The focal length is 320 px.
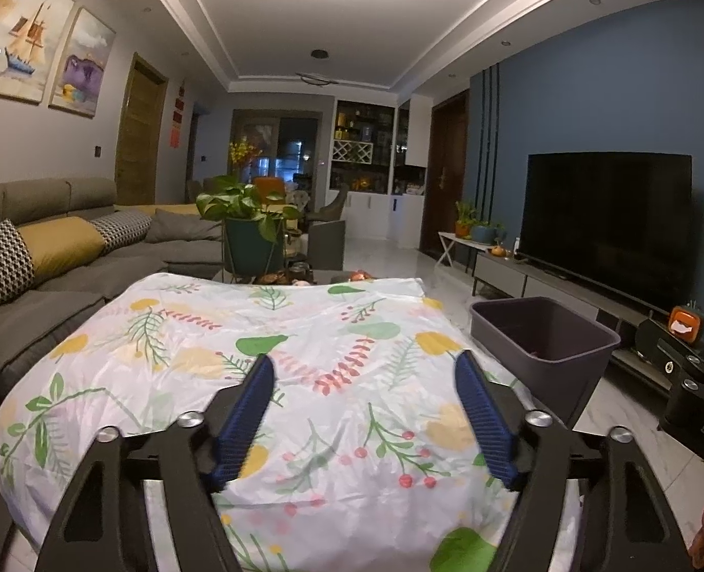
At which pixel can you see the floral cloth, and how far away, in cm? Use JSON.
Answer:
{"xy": [190, 363], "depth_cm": 35.8}

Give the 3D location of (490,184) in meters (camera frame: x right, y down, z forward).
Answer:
(1.410, -1.033, 2.866)

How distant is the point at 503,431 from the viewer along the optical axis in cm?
6.9

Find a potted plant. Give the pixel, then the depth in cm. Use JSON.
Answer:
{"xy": [251, 230], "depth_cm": 74.5}

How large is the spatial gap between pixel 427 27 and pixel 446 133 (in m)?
1.667

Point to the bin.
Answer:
(544, 358)

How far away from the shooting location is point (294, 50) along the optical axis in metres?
3.074

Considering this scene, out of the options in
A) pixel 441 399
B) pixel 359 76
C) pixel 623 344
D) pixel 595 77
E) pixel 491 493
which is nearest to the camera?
pixel 491 493

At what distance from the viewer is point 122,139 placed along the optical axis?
6.941ft

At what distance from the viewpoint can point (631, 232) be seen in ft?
3.938

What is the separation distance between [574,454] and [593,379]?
1.587 feet

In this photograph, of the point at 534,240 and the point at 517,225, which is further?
the point at 517,225

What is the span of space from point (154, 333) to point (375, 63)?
14.188 feet

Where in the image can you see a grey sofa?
[61, 281]

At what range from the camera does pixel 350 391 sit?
13.45 inches

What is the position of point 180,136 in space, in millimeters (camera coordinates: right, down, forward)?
(-2362, -2026, 3472)

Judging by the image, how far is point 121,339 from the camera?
0.365m

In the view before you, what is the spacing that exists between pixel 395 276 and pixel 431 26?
8.719ft

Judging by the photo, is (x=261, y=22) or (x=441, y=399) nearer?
(x=441, y=399)

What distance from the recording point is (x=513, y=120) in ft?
7.741

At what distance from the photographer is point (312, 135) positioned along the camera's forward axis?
184.03 inches
